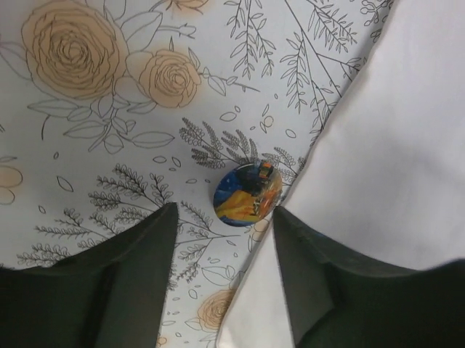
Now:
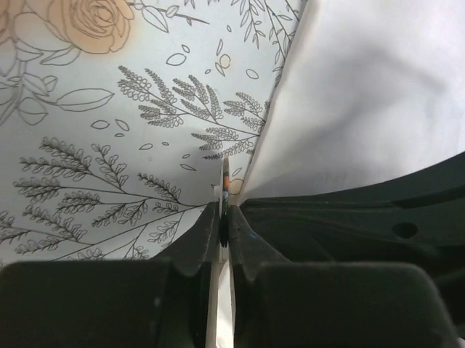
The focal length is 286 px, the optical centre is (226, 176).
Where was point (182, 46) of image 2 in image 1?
[235, 106]
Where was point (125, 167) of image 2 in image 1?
[171, 194]
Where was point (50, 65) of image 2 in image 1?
[133, 113]
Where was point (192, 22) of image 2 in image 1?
[246, 89]
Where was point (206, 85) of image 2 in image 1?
[249, 138]
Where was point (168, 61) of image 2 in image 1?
[221, 118]
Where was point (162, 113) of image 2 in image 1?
[209, 156]
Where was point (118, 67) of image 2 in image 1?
[182, 118]
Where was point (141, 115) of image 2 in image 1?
[192, 156]
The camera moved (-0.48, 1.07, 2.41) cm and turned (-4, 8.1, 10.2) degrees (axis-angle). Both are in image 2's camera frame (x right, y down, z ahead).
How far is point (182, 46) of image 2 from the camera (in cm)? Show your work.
Match in image 1: (235, 106)
Lens distortion: small
Without the rotation = (235, 106) rotated by (4, -8.1, -10.2) degrees = (180, 87)
Shift in y = 87 - 46 = 41 px
Pixels from centre = 87 - 176 = -89 px
Depth = (focal length * move down - pixels from centre * move ahead) / shift = (286 * 1.07 - (-89) * 2.41) / 41 = (306.02 - (-214.49)) / 41 = 520.51 / 41 = 12.7 cm
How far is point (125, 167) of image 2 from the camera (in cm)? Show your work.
Match in image 1: (171, 194)
Lens distortion: small
Without the rotation = (171, 194) rotated by (4, -8.1, -10.2) degrees = (131, 188)
Shift in y = 188 - 167 = 21 px
Pixels from centre = 188 - 176 = 12 px
Depth = (focal length * move down - pixels from centre * move ahead) / shift = (286 * 1.07 - 12 * 2.41) / 21 = (306.02 - 28.92) / 21 = 277.1 / 21 = 13.2 cm
